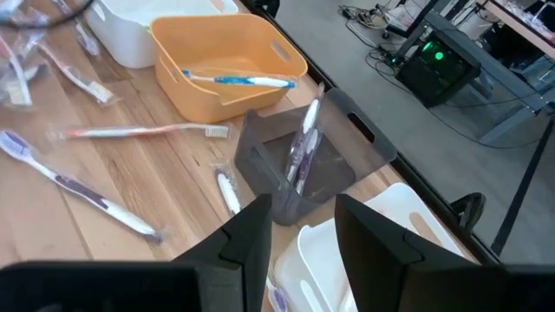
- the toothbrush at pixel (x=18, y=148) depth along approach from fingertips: 16.9 cm.
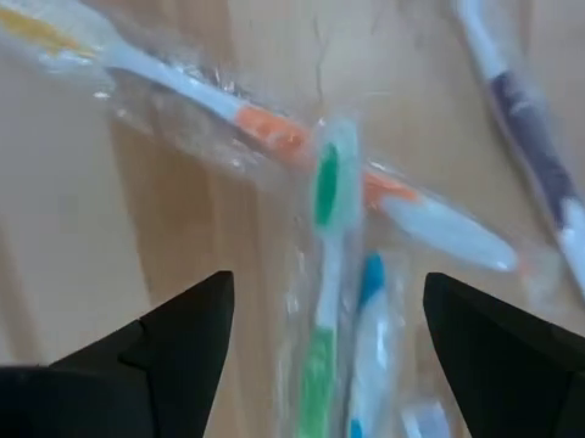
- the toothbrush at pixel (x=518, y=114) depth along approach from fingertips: 3.9 cm.
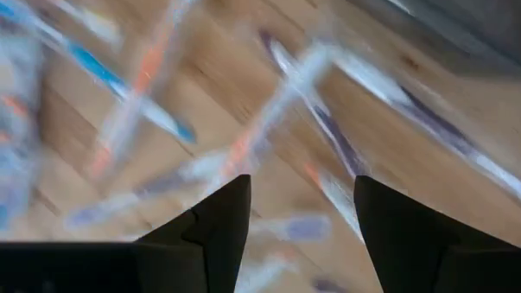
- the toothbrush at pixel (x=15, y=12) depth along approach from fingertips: 13.6 cm.
